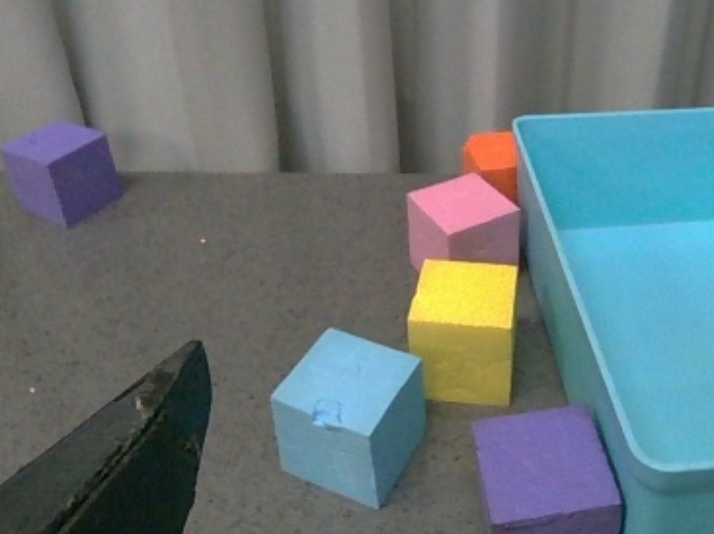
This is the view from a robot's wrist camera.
Q: How wide should I open the fingers to get around the cube at (348, 408)?
A: 85 mm
